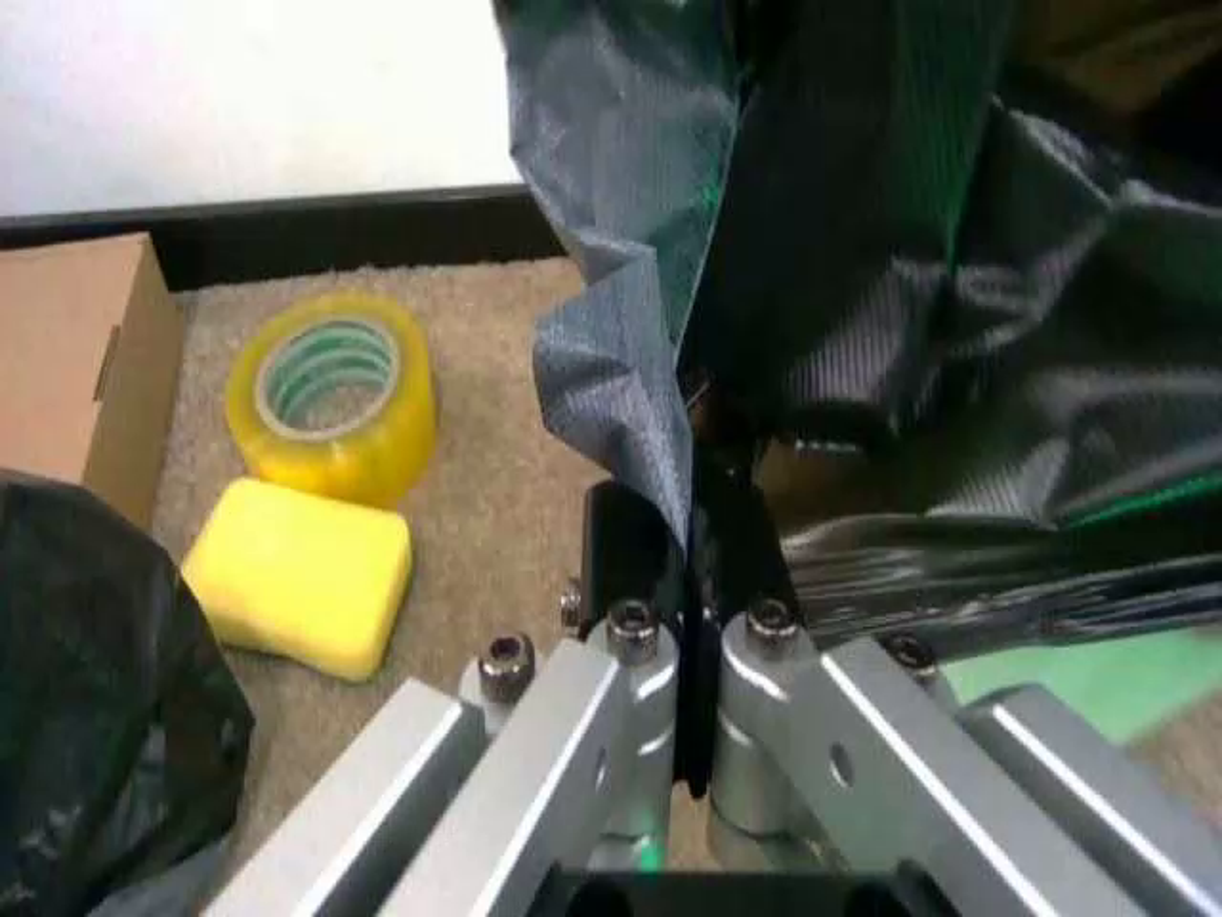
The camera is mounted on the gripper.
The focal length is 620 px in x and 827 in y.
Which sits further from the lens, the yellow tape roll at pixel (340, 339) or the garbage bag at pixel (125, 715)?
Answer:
the yellow tape roll
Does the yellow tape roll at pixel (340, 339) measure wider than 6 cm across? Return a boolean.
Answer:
true
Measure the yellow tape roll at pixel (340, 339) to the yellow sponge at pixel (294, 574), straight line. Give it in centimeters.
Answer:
14.1 cm
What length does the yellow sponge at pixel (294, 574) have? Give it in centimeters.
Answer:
11.5 cm
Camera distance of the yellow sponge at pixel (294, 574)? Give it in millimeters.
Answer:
329 mm
